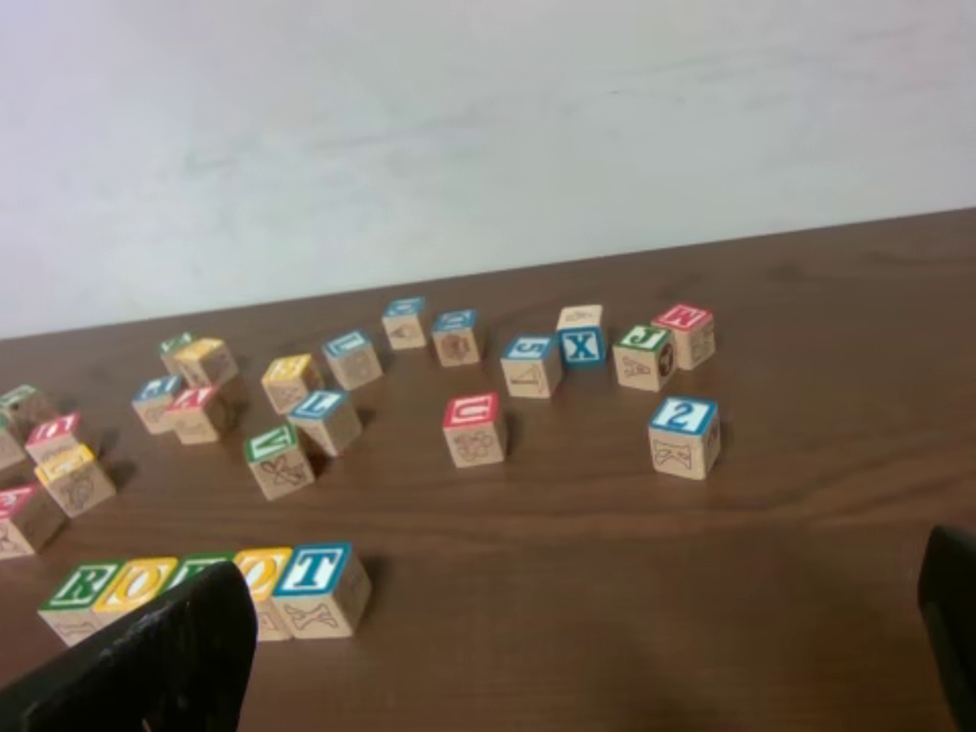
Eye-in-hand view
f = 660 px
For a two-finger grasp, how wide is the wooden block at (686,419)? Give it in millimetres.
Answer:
The true width of the wooden block at (686,419) is 37 millimetres.
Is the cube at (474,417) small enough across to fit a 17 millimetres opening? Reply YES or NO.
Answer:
NO
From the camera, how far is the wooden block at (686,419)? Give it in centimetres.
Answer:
Looking through the camera, the wooden block at (686,419) is about 34 centimetres away.
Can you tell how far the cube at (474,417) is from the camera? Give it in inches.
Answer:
Seen from the camera, the cube at (474,417) lies at a depth of 15 inches.
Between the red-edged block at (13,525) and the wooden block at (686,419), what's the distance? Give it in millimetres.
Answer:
Measured point to point, the red-edged block at (13,525) and the wooden block at (686,419) are 391 millimetres apart.
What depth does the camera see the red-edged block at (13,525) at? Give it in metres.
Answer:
Along the camera's viewing axis, the red-edged block at (13,525) is 0.38 metres out.
